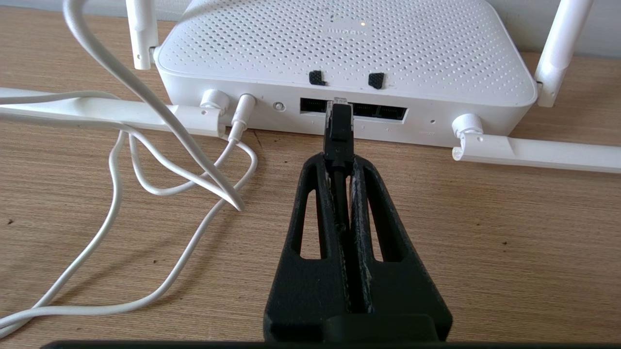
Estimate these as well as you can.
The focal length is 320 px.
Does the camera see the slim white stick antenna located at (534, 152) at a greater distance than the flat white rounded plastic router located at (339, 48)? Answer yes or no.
No.

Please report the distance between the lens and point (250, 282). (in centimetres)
Approx. 13 centimetres.

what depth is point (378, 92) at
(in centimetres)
Approx. 15 centimetres.

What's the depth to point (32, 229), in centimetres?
Approx. 14 centimetres.

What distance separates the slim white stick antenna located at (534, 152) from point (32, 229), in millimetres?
Approx. 227 millimetres.

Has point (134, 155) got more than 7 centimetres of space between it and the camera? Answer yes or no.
Yes.

